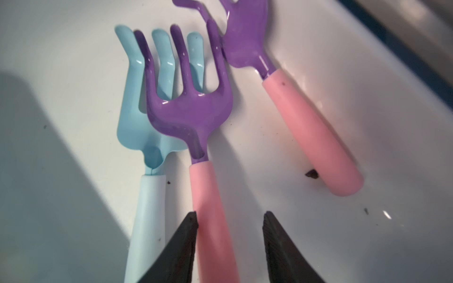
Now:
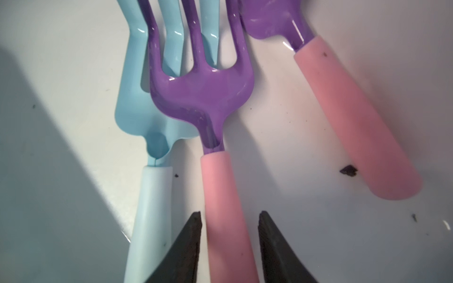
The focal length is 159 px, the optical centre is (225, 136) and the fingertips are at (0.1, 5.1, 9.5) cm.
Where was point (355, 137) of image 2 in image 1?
[313, 147]
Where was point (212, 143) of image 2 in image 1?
[198, 154]
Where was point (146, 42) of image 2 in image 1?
[143, 71]
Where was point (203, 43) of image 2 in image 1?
[191, 71]
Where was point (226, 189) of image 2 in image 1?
[210, 192]
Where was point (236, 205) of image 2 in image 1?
[218, 205]
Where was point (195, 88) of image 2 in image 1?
[185, 109]
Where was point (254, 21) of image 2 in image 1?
[232, 54]
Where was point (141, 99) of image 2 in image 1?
[139, 119]
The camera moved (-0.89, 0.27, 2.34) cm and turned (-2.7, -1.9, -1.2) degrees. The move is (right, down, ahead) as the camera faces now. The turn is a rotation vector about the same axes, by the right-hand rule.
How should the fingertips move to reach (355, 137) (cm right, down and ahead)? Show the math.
Same point in image 1: (313, 147)
Lens distortion: small
With the camera's turn undone = (313, 147) rotated by (2.7, 1.9, 1.2) degrees = (320, 142)
Shift in x = 320 − 355 = -35 px
Pixels from centre = 320 − 225 = 95 px
Depth = (focal length × move right − pixels from centre × move ahead) / shift = (159 × (-0.89) − 95 × 2.34) / (-35) = (-141.51 − 222.3) / (-35) = -363.81 / (-35) = 10.4 cm
Right of the camera = (x − centre x) × depth / focal length = (355 − 225) × 10.4 / 159 = 8.5 cm
Down from the camera = (y − centre y) × depth / focal length = (137 − 136) × 10.4 / 159 = 0.1 cm
From the fingertips = (right, down, depth) − fingertips = (8.5, 0.1, 10.4) − (0.1, 5.1, 9.5) = (8.4, -5.0, 0.9) cm
Between the fingers? no
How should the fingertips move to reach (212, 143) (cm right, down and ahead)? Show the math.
Same point in image 1: (198, 154)
Lens distortion: small
With the camera's turn undone = (198, 154) rotated by (2.7, 1.9, 1.2) degrees = (203, 146)
Shift in x = 203 − 212 = -9 px, too small to triangulate
Depth ≈ 9.6 cm
Right of the camera = (x − centre x) × depth / focal length = (212 − 225) × 9.6 / 159 = -0.8 cm
Down from the camera = (y − centre y) × depth / focal length = (143 − 136) × 9.6 / 159 = 0.4 cm
From the fingertips = (right, down, depth) − fingertips = (-0.8, 0.4, 9.6) − (0.1, 5.1, 9.5) = (-0.9, -4.7, 0.1) cm
Between the fingers? no
